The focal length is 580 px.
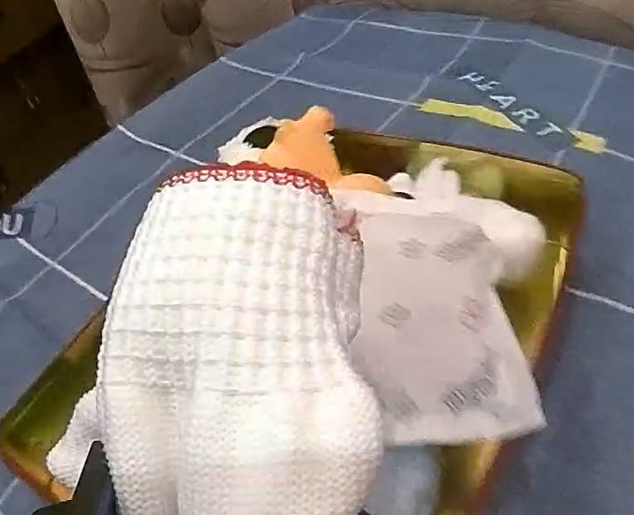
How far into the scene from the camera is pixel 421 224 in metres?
0.20

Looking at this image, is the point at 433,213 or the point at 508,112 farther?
the point at 508,112

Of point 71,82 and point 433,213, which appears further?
point 71,82

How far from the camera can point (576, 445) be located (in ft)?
0.68

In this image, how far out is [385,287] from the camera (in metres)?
0.19

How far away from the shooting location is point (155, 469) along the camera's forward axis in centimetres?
9.1

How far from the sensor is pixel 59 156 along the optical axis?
89.4cm

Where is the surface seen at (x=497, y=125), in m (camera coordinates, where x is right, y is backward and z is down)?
(0.126, -0.378, -0.091)

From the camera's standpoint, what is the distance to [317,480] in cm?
8.8

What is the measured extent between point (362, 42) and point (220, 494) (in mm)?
487

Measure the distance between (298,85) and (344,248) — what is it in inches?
14.78

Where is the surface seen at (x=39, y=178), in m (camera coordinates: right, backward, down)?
(-0.457, -0.883, -0.141)

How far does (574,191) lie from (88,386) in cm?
23.8

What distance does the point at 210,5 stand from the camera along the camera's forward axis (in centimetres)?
63.8

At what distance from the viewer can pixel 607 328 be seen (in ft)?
0.80

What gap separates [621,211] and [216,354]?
282 millimetres

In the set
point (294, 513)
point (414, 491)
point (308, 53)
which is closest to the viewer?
point (294, 513)
